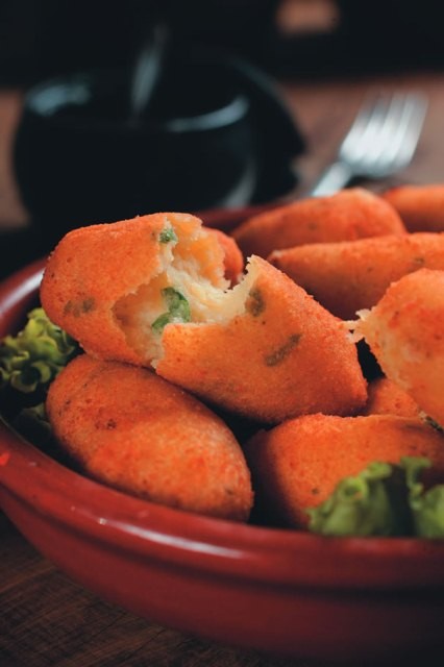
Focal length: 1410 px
- Find the distance between the fried croquette at 204,320 and the camera. Report lengths in cm.
= 31.9
- What's the depth to pixel 247,540 in cm?
= 26.9
- Tell me the distance from the viewpoint to pixel 157,482. Report lengths in cm.
= 28.9
- Give the 3D distance separating pixel 247,540 and the fried croquette at 204,320. Report lengths in cm.
= 6.6
- What's the distance to pixel 121,539 from the camera position in cm?
= 27.5
